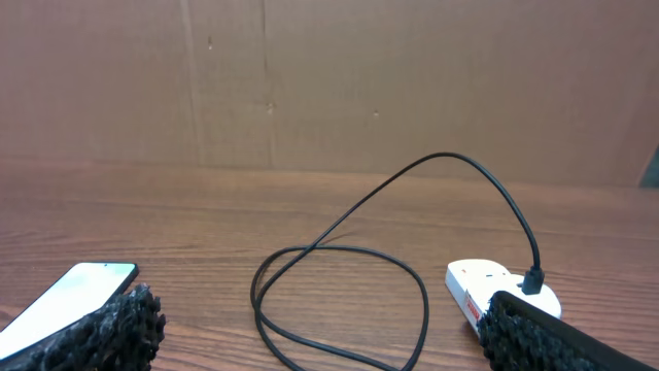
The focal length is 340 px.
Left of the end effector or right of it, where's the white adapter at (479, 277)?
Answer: Right.
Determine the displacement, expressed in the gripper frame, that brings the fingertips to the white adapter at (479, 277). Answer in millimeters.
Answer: 149 mm right / 147 mm down / 188 mm forward.
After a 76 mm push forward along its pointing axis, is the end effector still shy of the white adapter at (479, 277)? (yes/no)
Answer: Yes.
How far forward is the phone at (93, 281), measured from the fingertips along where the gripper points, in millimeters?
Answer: About 204 mm.
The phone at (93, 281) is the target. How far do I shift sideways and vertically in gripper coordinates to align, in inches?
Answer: 9.8 in left / 6.7 in down.
